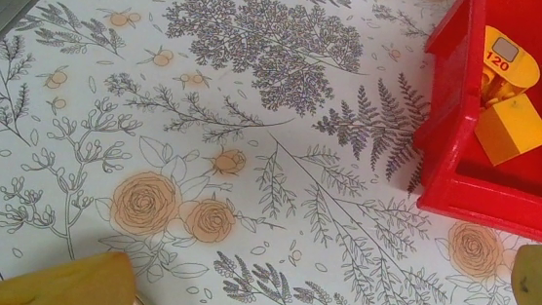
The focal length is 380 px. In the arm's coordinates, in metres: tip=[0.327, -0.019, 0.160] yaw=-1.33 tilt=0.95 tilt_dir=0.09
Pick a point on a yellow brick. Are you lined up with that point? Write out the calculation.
Yellow brick: at (510, 129)
Where the gripper would land if lowered straight down: (269, 303)
Offset right in the picture: about 0.156 m
Offset up in the picture: about 0.107 m
Picture right, in the arm's axes = (cos(yaw), sin(yaw)) = (cos(-1.33), sin(-1.33)) = (0.238, -0.971)
Picture up, in the arm's axes = (-sin(yaw), cos(yaw)) = (0.971, 0.238)
Move = offset right * picture right + offset up * picture up = 0.156 * (0.238, -0.971) + 0.107 * (0.971, 0.238) = (0.141, -0.126) m
Target = tip + move = (0.327, -0.019) + (0.141, -0.126) = (0.468, -0.145) m
Distance to move = sqrt(0.141^2 + (-0.126)^2) = 0.189 m
Lined up (within 0.02 m)? 0.189 >= 0.02, so no
